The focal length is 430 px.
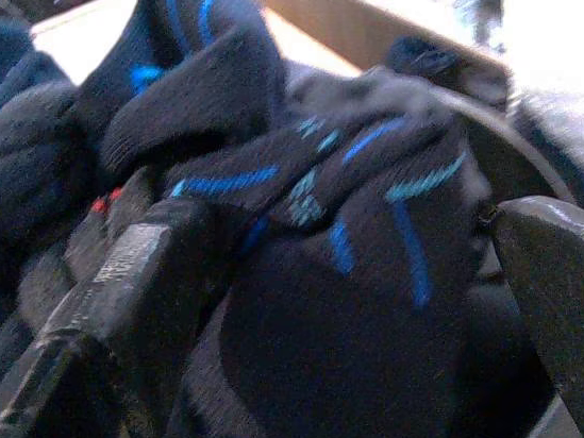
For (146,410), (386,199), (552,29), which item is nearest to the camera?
(146,410)

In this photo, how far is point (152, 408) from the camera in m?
0.066

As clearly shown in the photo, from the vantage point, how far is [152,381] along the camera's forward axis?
2.58 inches

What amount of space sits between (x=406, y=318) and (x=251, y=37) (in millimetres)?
80

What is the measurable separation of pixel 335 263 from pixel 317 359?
0.87 inches

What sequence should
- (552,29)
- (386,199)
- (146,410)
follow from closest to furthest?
(146,410)
(386,199)
(552,29)

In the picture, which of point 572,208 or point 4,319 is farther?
point 4,319

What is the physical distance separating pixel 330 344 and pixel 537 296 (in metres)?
0.043

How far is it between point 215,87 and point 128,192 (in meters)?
0.036

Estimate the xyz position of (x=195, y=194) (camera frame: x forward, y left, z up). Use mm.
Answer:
(109, 24, 6)

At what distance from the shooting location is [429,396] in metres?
0.095

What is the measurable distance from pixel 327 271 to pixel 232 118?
47 mm

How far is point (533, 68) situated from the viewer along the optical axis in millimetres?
205

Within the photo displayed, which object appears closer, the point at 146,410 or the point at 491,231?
the point at 146,410

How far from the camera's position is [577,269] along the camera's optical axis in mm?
71

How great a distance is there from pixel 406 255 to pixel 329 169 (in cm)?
2.7

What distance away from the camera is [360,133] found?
0.345ft

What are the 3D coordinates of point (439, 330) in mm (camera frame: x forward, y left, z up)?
(98, -34, -25)

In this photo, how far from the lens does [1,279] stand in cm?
11.6

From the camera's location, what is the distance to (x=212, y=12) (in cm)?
12.0

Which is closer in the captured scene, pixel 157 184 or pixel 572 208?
pixel 572 208

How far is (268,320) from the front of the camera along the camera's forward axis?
0.333 ft

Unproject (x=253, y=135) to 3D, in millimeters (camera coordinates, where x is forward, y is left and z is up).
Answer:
(114, 10, 22)
